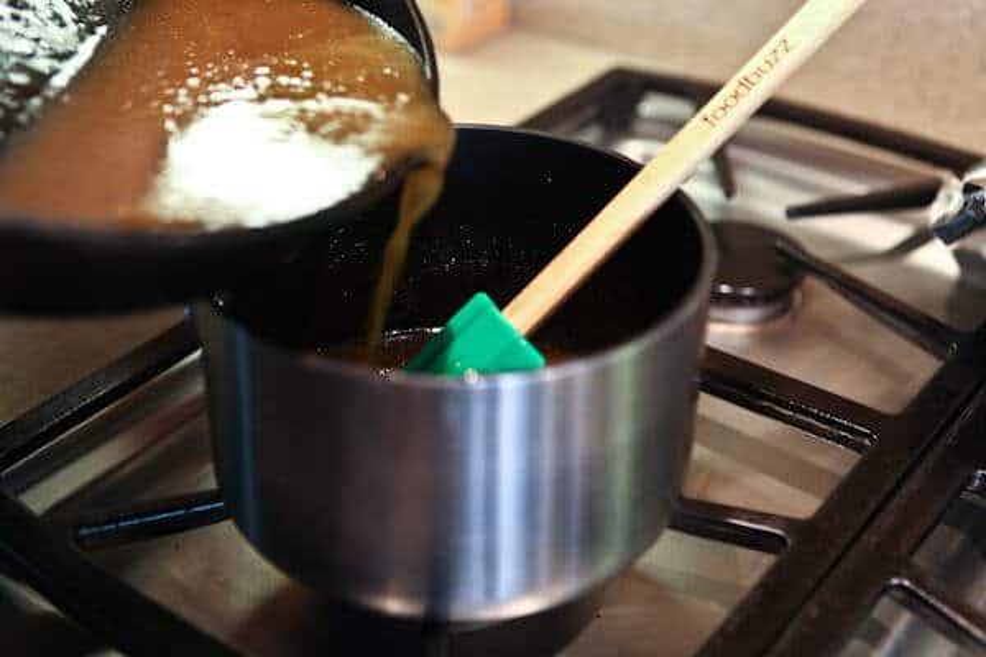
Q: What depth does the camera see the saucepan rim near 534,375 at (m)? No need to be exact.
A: 0.63 m
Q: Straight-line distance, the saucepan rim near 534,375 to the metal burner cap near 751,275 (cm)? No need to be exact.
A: 35 cm
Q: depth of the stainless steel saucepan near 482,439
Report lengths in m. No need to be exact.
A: 0.64 m
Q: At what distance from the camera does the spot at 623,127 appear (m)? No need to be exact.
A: 1.11 m
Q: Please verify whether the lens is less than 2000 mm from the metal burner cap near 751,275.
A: yep
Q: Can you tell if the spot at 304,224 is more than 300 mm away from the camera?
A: yep
